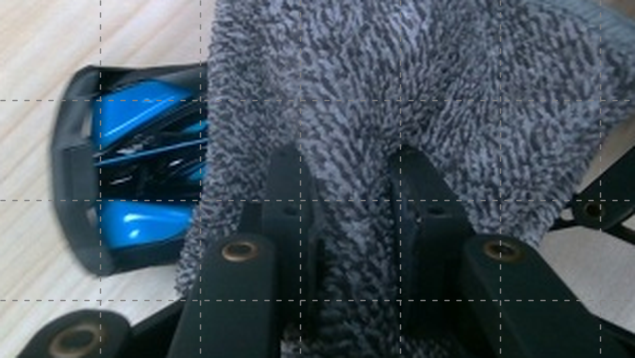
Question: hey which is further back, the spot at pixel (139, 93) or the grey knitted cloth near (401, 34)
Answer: spot at pixel (139, 93)

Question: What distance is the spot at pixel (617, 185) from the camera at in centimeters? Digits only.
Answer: 11.9

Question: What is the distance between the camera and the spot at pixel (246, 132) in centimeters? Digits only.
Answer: 10.9

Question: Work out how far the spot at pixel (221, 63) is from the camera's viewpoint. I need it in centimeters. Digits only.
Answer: 11.3

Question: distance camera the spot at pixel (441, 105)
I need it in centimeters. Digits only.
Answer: 9.9

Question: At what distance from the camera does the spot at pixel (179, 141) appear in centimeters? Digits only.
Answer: 14.4

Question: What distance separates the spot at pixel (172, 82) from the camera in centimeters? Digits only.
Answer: 14.6

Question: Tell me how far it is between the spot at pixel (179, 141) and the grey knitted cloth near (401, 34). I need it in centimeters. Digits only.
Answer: 8.1

